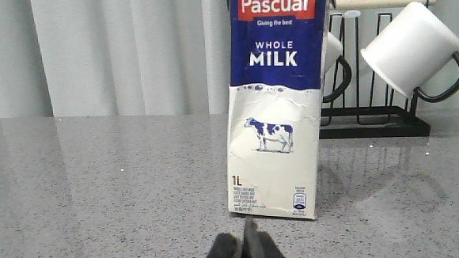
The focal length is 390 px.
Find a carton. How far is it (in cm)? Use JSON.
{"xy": [277, 52], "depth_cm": 28.4}
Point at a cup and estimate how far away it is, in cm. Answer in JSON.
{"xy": [415, 47], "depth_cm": 46.5}
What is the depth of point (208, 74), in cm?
68.2
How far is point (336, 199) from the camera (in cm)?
36.7
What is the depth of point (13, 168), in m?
0.479
